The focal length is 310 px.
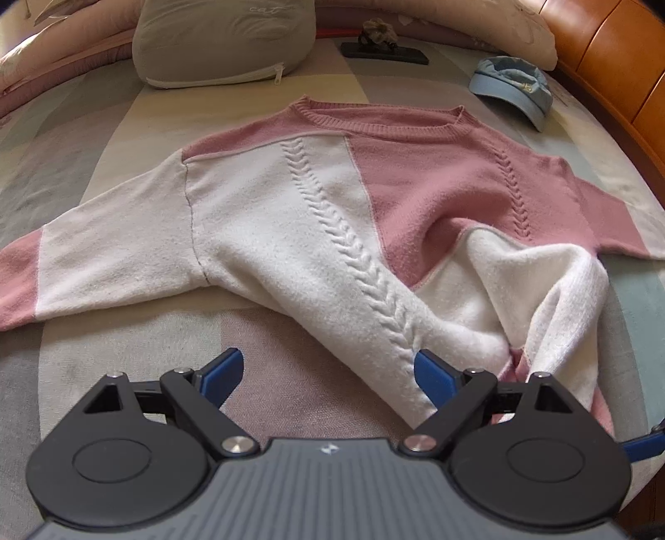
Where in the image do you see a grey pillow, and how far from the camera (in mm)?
[224,40], 320 mm

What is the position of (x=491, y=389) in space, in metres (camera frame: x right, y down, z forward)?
(0.050, 0.033, 0.082)

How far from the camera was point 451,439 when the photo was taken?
6.0cm

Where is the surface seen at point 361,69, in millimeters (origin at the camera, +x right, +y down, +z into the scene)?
(50, -338, 409)

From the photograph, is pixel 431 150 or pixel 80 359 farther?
pixel 431 150

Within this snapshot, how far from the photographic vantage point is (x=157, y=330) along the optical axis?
0.194 metres

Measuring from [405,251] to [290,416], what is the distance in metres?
0.144

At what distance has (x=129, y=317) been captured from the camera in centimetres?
19.6

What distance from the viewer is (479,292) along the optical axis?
22.4 cm

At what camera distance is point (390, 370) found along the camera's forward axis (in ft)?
0.551

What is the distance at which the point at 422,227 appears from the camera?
0.761ft

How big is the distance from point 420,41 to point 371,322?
0.714 m

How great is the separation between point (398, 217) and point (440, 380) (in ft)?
0.529

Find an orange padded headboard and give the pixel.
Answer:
(602, 54)

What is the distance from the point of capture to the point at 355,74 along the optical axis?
0.398 meters

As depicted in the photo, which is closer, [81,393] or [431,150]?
[81,393]

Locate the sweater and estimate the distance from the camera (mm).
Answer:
(290, 232), 228 mm

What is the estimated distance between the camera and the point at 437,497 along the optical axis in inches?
1.63

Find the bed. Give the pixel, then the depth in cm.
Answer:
(104, 344), 18.2 cm

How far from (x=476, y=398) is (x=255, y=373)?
14.6 centimetres

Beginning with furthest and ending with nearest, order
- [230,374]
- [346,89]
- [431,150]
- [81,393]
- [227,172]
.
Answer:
[346,89] > [431,150] > [227,172] > [81,393] > [230,374]
